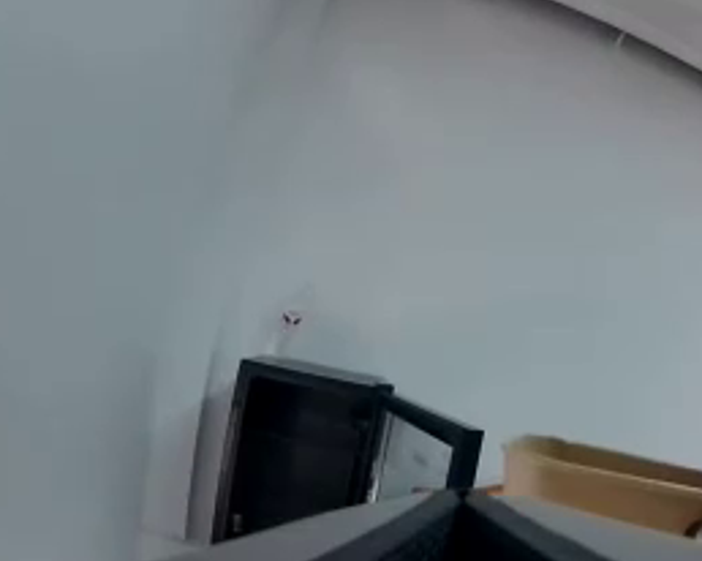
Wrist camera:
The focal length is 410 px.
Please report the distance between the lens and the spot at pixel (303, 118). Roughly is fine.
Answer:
Approx. 152 cm
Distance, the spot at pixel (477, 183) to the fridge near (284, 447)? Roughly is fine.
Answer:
Approx. 112 cm
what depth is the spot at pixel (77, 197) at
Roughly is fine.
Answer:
Approx. 82 cm
